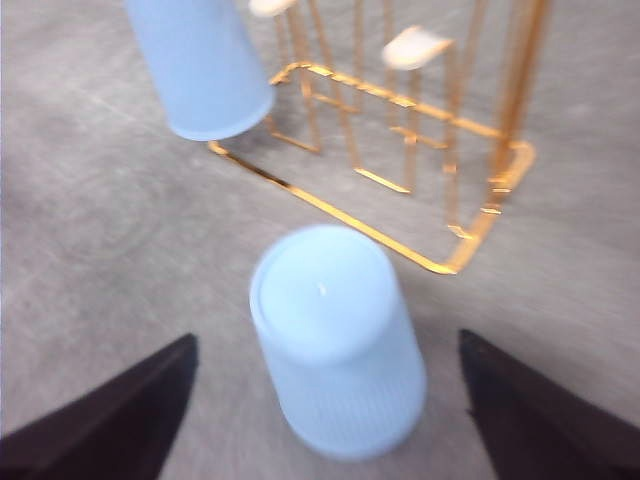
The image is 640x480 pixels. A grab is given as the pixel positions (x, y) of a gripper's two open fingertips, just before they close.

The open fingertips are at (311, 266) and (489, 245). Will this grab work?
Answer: No

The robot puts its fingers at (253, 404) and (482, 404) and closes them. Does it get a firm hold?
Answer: No

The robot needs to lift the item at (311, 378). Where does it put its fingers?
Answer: [[245, 358], [426, 314]]

